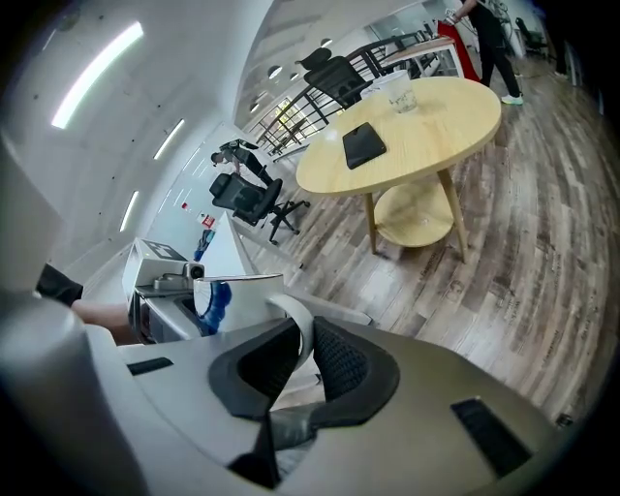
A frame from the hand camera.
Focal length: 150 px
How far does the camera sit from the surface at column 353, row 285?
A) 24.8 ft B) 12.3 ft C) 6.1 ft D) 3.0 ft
D
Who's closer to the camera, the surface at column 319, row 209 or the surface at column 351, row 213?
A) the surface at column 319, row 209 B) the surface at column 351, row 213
B
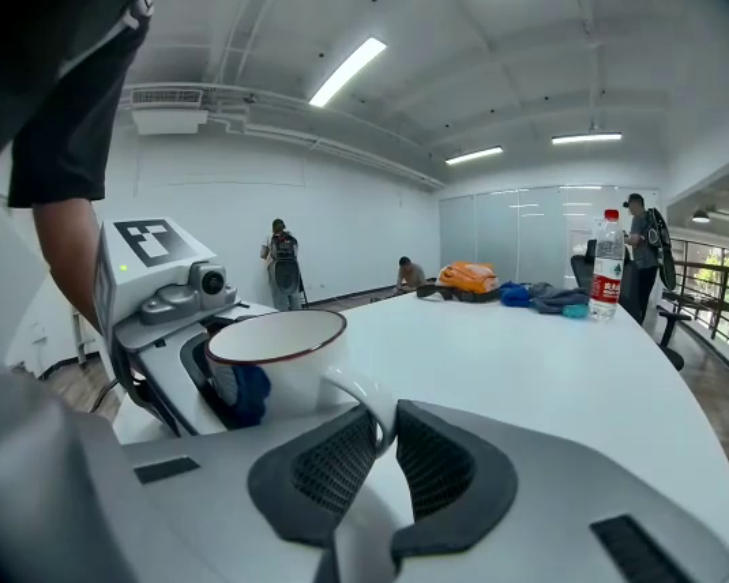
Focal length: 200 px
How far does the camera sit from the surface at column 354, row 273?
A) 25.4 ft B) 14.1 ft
B
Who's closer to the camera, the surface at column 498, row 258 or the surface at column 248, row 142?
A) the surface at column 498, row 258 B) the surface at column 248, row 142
B
